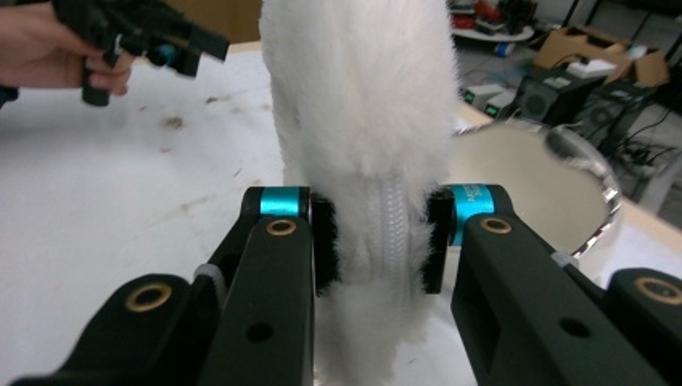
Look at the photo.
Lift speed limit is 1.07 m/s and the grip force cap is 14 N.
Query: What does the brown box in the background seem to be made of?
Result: Cardboard
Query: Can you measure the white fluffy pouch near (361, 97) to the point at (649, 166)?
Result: About 205 cm, straight-line.
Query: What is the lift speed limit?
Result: The lift speed limit is 1.07 m/s.
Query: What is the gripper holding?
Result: A white fluffy item with a zipper
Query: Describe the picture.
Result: A black gripper pinches a white furry item with a zipper above a white table, with a hand holding a black device at the left, a round shiny-rimmed container at the right, and boxes and equipment in the background.
